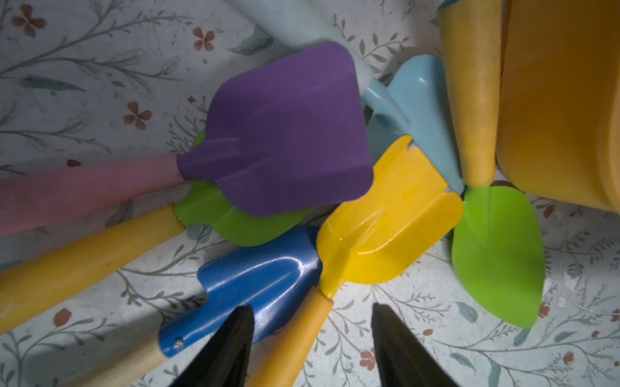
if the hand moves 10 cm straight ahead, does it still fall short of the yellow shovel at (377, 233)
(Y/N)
N
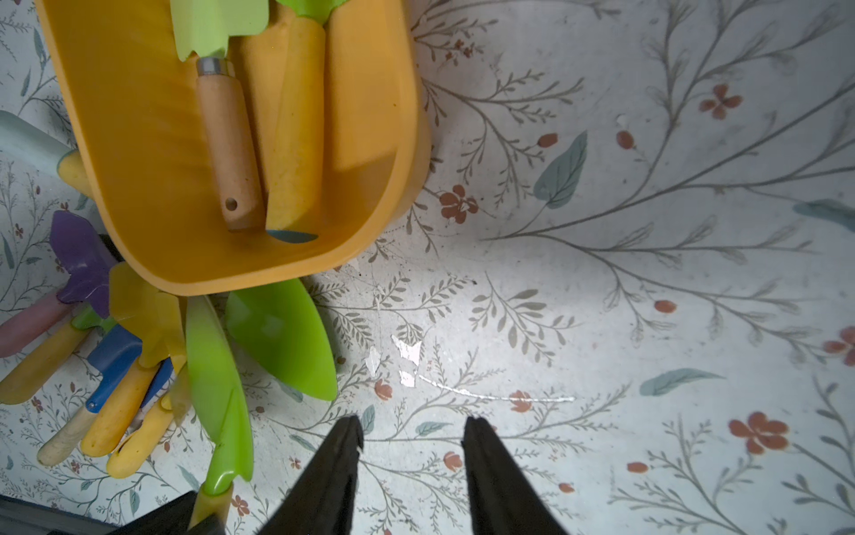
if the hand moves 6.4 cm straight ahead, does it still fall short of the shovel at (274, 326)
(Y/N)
Y
